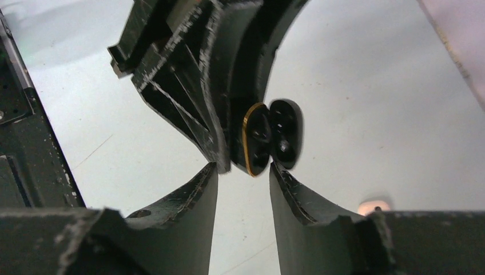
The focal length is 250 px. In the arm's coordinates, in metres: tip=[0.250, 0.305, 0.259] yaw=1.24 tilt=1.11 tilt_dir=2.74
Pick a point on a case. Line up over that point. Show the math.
Case: pixel (257, 137)
Going straight down, the gripper lands at: (241, 168)
Offset right in the picture: about 0.007 m
Offset up in the picture: about 0.017 m
Picture right, in the arm's axes = (cos(yaw), sin(yaw)) = (cos(1.24), sin(1.24)) = (0.325, 0.946)
Picture up, in the arm's axes = (-sin(yaw), cos(yaw)) = (-0.946, 0.325)
Move = offset right * picture right + offset up * picture up = 0.007 * (0.325, 0.946) + 0.017 * (-0.946, 0.325) = (-0.014, 0.012) m
New position = tip + move = (0.250, 0.305) + (-0.014, 0.012) = (0.236, 0.317) m
Length of the move = sqrt((-0.014)^2 + 0.012^2) = 0.018 m
Already lined up (within 0.02 m)? 0.018 < 0.02, so yes
